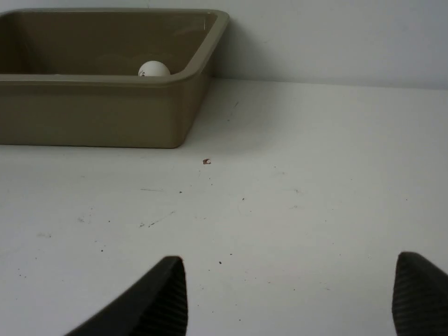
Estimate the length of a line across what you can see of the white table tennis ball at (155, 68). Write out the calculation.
True span ≈ 3.4 cm
Edges: (139, 68), (167, 68)
Apparent span = 167 - 139 = 28 px
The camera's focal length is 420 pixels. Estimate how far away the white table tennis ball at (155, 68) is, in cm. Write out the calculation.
Depth = focal length × true span / apparent span = 420 × 3.4 / 28 = 51.0 cm
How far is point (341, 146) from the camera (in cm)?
44.7
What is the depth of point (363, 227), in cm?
34.5
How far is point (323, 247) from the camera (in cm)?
32.8
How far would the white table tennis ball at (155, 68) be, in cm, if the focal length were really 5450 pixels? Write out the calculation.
Depth = focal length × true span / apparent span = 5450 × 3.4 / 28 = 661.8 cm
